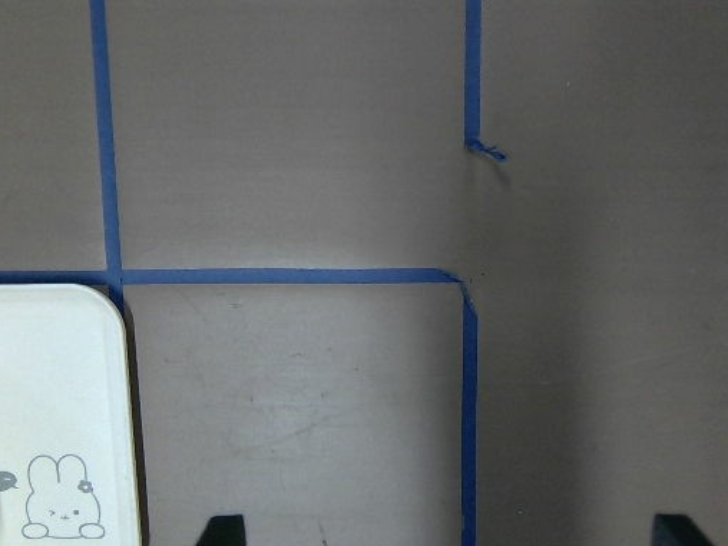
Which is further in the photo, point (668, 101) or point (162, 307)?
point (162, 307)

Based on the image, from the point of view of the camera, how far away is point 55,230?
1.510 ft

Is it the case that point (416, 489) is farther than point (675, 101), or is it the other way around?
point (416, 489)

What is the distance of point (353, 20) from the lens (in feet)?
1.41

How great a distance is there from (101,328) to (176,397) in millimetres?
69

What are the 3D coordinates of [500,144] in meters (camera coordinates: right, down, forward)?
(0.090, -0.084, 0.433)

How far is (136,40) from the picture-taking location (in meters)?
0.44

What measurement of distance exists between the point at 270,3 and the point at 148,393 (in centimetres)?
27.3

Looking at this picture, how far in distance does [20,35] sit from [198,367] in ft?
0.80

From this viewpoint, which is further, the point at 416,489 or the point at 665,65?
the point at 416,489

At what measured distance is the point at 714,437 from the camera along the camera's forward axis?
446 millimetres

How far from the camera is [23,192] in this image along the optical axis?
0.46m

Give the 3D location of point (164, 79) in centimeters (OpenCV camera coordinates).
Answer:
(-12.9, -12.5, 44.3)

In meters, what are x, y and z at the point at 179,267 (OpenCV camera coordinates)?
(-0.124, -0.004, 0.458)

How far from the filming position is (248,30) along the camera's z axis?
435 millimetres

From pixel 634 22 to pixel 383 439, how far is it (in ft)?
1.05

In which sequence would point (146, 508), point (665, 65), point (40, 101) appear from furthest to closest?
point (146, 508), point (40, 101), point (665, 65)

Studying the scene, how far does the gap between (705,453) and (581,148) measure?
22.9cm

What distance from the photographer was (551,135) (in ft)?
1.41

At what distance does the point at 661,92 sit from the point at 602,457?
249 mm

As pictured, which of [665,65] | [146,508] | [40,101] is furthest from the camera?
[146,508]

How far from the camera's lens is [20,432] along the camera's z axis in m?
0.48

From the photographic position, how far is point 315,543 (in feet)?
1.56
